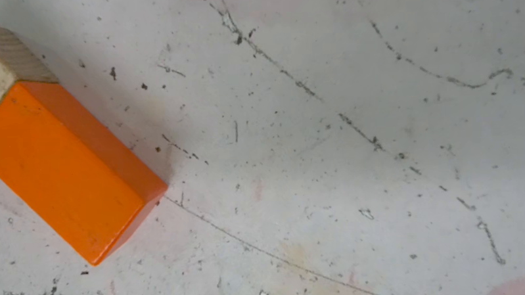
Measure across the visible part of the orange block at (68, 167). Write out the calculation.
True span ~ 6.1 cm
Edge pixels: (0, 103), (134, 229)
Apparent span = sqrt((134 - 0)**2 + (229 - 103)**2) = 184 px
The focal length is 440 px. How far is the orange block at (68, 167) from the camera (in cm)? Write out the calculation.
Depth = focal length * true span / apparent span = 440 * 6.1 / 184 = 14.6 cm
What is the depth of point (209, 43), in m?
0.17
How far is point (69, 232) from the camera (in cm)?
15.3
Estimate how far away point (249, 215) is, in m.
0.18
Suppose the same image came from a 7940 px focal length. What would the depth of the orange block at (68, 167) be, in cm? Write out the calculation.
Depth = focal length * true span / apparent span = 7940 * 6.1 / 184 = 263.2 cm
